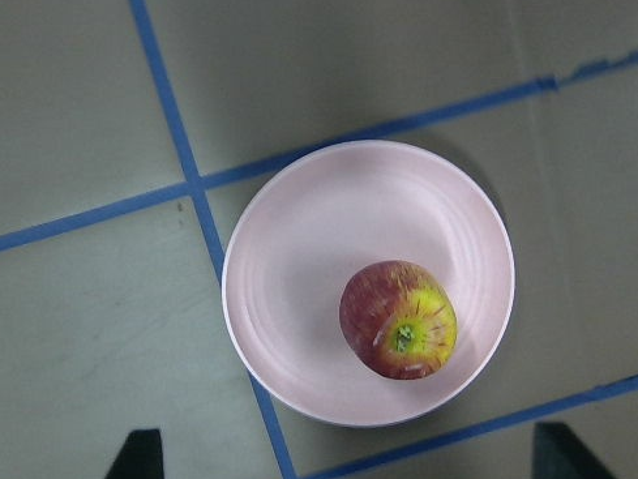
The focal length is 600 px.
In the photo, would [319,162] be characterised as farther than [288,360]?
No

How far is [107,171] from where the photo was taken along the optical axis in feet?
1.337

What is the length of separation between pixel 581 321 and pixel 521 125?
154 mm

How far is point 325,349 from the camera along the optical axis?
17.45 inches

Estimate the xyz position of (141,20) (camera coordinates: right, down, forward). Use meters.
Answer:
(-0.117, -0.144, 0.389)

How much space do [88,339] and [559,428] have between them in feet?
1.192

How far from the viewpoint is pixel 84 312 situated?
42.6 centimetres

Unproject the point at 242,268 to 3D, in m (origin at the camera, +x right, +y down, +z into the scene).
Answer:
(-0.053, 0.020, 0.417)

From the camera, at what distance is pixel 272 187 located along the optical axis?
39.9 cm

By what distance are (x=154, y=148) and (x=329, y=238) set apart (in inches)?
5.35

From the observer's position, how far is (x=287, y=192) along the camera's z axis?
409mm

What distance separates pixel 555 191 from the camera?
1.430ft

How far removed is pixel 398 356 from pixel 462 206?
115 millimetres

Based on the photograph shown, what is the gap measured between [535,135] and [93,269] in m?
0.325

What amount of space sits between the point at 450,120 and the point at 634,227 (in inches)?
6.25

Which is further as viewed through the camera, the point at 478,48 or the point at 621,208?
the point at 621,208

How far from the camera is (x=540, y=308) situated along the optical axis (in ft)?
1.488

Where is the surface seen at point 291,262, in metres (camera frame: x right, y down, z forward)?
(-0.020, 0.017, 0.428)

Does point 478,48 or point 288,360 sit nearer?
point 478,48

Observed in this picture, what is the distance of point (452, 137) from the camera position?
1.385 feet

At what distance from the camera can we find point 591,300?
0.456m
